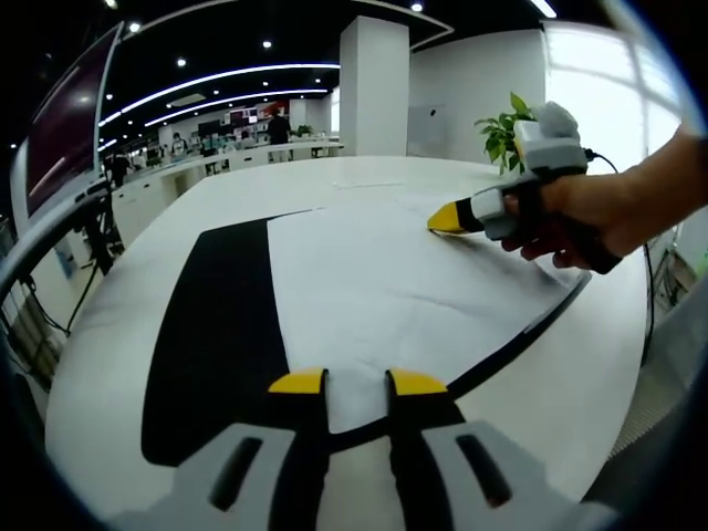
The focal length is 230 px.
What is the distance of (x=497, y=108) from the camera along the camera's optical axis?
1905 millimetres

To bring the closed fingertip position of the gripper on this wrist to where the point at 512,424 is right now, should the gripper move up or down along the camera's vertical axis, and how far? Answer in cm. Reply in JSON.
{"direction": "down", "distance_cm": 3.1}

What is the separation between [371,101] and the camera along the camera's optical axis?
2.299 m

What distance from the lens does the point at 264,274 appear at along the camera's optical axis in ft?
0.682

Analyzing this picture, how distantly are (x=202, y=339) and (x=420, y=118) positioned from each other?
3.914 metres

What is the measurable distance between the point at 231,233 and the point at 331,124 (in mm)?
7120

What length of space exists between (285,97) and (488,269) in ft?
24.575

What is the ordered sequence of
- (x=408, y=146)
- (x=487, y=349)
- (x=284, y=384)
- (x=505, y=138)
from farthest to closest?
(x=408, y=146)
(x=505, y=138)
(x=487, y=349)
(x=284, y=384)

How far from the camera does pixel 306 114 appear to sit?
584.8 cm

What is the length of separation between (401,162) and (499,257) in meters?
0.809

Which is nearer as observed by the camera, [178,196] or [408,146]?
[178,196]

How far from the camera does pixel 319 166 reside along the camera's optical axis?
766 mm

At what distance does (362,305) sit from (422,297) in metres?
0.046

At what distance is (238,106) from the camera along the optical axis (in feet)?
16.419

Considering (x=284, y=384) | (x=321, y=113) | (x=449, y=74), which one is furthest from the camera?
(x=321, y=113)

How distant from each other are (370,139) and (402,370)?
2939 mm

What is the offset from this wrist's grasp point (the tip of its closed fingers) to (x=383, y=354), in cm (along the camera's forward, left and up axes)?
(1.7, -1.3, 0.5)

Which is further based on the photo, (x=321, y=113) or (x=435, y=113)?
(x=321, y=113)

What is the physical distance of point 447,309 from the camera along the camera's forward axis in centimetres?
16.0

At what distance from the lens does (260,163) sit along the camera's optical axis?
196.5 centimetres

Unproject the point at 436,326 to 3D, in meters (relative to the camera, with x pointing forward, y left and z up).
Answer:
(0.146, -0.054, -0.041)

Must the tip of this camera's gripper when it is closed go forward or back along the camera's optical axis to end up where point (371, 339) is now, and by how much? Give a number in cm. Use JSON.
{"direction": "forward", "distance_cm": 2.7}

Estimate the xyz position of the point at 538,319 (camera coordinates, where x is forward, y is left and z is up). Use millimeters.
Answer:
(141, -145, -43)

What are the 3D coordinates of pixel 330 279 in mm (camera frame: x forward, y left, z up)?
(199, 23, -12)

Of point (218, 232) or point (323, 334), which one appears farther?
point (218, 232)

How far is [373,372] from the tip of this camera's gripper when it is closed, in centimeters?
0.9

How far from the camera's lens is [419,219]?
0.301 m
